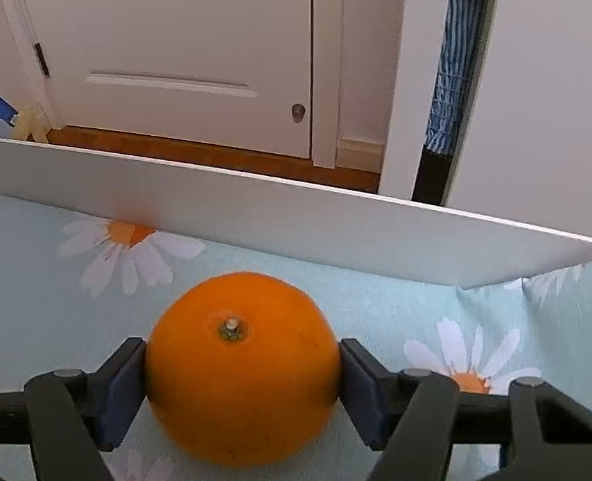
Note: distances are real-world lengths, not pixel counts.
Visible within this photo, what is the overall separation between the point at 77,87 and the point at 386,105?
33.35 inches

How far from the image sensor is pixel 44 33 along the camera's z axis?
119.3 cm

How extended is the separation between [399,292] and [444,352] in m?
0.03

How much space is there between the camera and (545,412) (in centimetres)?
8.4

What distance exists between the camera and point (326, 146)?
4.256ft

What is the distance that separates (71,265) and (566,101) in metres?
0.22

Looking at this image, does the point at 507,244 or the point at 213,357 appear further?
the point at 507,244

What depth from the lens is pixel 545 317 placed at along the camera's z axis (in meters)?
0.16

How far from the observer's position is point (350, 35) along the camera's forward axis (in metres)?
1.05

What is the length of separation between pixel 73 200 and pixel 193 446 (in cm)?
13.2

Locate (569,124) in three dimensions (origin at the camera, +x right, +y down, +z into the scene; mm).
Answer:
(126, -51, 208)

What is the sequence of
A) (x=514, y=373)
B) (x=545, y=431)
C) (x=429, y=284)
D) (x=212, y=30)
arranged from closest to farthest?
(x=545, y=431)
(x=514, y=373)
(x=429, y=284)
(x=212, y=30)

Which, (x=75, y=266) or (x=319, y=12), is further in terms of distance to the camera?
(x=319, y=12)

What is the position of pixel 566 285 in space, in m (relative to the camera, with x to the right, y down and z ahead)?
(0.092, 0.016, 0.159)

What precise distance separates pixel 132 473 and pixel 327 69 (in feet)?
3.57

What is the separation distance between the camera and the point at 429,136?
0.25m

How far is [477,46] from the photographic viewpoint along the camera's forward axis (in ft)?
0.67

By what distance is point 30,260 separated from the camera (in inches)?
7.85

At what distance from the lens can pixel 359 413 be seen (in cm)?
11.3

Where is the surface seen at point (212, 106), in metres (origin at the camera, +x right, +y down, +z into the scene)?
(-0.211, -0.346, 1.289)

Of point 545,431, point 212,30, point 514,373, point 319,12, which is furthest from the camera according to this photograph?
point 212,30

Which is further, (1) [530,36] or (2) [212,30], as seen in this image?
(2) [212,30]

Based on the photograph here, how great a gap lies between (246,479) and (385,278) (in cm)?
9.0
